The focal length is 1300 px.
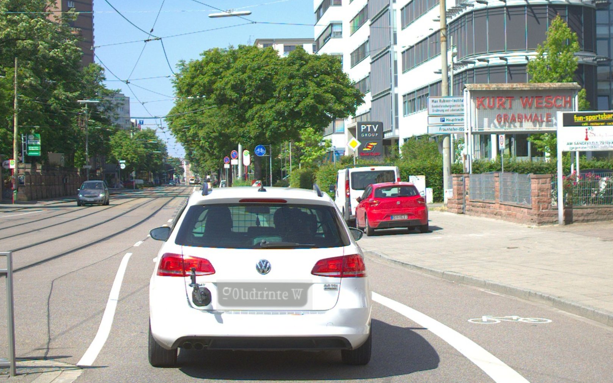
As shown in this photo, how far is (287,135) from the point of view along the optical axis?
7219 cm

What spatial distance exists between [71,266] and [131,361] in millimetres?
13284

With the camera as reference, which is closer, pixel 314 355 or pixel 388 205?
pixel 314 355

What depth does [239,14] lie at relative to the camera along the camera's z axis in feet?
173

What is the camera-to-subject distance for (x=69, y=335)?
1279 cm

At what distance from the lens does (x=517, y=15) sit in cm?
6919

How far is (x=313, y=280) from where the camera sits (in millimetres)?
9095

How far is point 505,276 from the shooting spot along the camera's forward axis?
1908cm

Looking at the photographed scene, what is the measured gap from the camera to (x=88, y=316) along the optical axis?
47.8ft

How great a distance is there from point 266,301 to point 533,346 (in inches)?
144

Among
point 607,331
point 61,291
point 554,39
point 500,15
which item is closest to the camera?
point 607,331

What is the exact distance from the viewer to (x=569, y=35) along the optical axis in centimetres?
6556

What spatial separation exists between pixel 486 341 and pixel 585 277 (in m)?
6.15

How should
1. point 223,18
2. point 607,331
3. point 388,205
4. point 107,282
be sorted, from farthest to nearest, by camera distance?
point 223,18 > point 388,205 > point 107,282 > point 607,331

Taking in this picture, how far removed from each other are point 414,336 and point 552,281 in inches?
238

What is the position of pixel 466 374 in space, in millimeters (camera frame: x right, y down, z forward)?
(1231, 1395, 9972)

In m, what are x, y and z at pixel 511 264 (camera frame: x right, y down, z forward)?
(3.39, 1.19, 21.37)

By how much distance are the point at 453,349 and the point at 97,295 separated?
285 inches

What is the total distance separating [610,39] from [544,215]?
41196 millimetres

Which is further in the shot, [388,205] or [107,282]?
[388,205]

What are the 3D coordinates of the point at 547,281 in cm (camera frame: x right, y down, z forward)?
(335, 124, 1802)

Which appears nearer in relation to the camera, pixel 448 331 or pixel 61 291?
pixel 448 331

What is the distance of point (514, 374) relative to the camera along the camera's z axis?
10104 millimetres
